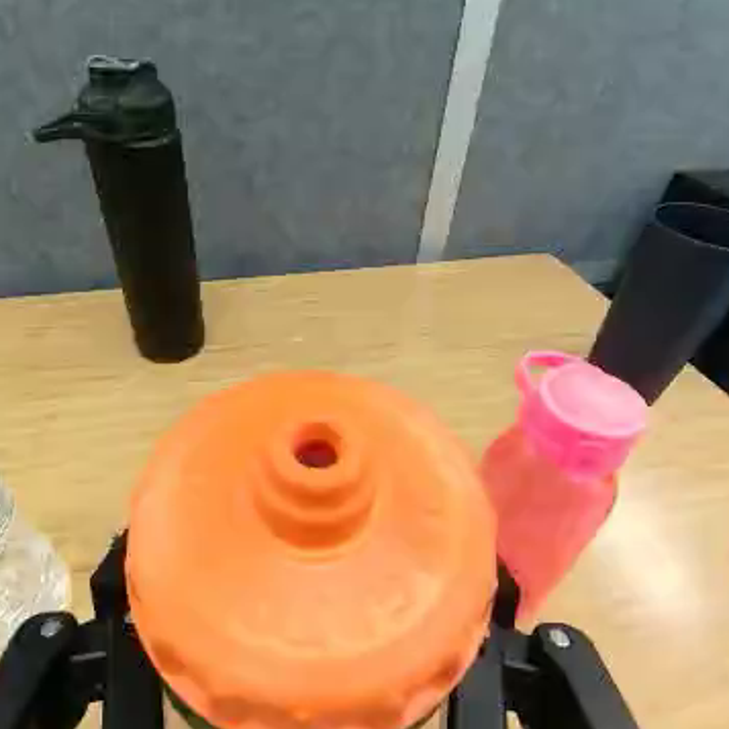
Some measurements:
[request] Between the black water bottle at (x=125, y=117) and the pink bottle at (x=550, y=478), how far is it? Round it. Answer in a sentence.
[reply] I get 36 cm.
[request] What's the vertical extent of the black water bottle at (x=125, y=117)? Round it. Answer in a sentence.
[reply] It stands 25 cm high.
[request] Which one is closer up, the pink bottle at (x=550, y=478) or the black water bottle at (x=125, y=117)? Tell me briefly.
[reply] the pink bottle
